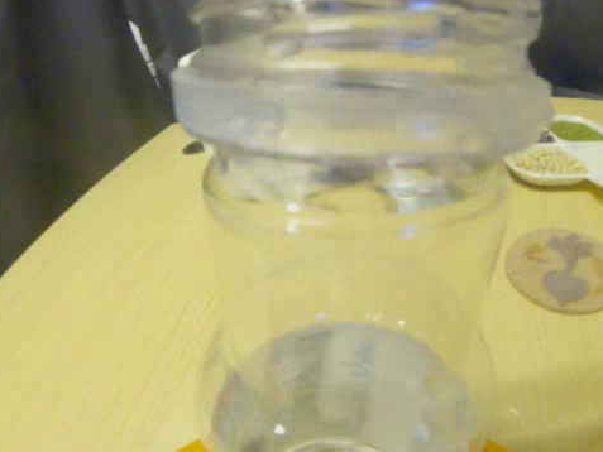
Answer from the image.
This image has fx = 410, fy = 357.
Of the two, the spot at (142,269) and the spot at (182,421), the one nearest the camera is the spot at (182,421).
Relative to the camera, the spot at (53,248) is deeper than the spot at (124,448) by 0.25m.
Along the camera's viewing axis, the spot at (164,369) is 0.23m out.
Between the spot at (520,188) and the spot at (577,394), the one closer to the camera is the spot at (577,394).
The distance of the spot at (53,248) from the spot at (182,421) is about 0.34m.
